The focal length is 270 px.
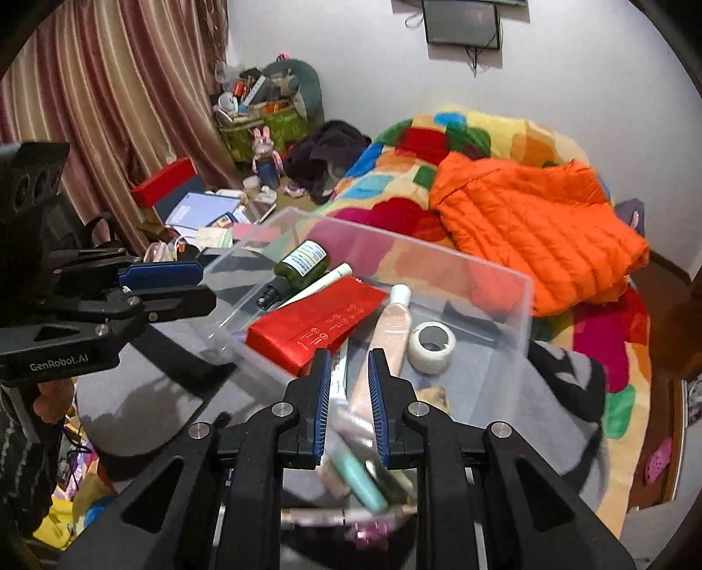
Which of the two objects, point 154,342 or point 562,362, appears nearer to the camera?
point 562,362

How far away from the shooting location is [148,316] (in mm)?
109

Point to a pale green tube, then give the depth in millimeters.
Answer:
(323,280), 266 millimeters

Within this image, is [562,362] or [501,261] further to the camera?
[501,261]

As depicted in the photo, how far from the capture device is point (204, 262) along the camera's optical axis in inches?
14.03

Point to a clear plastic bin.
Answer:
(522, 302)

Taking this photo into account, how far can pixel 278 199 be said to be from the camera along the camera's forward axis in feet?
3.360

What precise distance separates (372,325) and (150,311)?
19.1 cm

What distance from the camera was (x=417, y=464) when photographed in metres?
0.066

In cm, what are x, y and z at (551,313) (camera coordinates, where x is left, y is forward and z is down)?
(-31.2, 32.2, 3.4)

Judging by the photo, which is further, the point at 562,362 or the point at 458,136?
the point at 458,136

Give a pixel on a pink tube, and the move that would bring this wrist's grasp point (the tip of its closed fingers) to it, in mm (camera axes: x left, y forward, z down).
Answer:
(391, 333), offset (-39, 102, 1)

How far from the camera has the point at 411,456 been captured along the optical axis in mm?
65

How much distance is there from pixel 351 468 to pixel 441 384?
10.4 centimetres

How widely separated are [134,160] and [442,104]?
1948 millimetres

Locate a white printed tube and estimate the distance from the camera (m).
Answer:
(338,373), 0.209 m

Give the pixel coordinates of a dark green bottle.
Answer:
[301, 263]

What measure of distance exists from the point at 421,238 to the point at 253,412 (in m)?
0.387

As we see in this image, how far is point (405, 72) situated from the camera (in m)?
1.183

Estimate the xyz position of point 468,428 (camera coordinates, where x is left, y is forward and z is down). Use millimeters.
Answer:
(-38, 70, 43)

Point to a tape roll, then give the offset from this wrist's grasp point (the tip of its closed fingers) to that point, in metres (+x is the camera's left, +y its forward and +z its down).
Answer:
(432, 347), offset (-0.073, 0.087, 0.011)

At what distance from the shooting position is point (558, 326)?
1.176 ft

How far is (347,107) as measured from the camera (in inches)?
59.62
